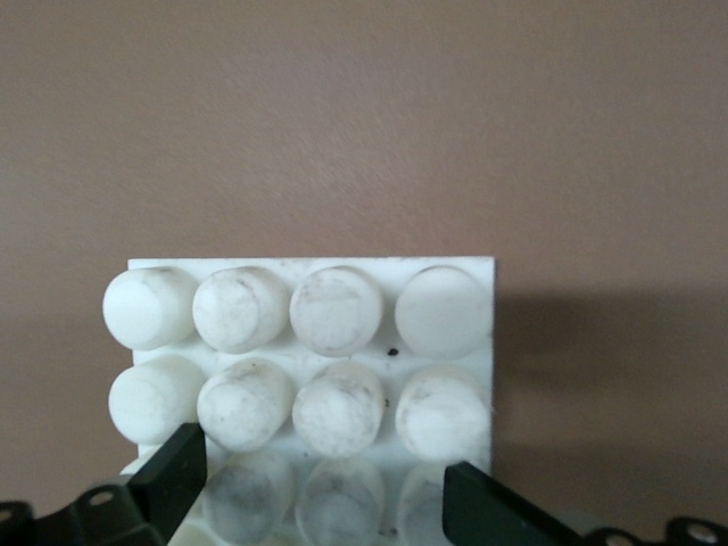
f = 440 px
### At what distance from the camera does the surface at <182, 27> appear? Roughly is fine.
158 millimetres

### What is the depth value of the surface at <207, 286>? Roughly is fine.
136 millimetres

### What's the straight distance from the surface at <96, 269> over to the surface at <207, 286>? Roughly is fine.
65 millimetres

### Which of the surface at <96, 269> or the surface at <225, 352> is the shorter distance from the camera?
The surface at <225, 352>

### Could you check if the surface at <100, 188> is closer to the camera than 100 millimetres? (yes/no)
No

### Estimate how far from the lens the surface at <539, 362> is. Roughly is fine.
144 millimetres

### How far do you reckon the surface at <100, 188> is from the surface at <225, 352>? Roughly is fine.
86 millimetres

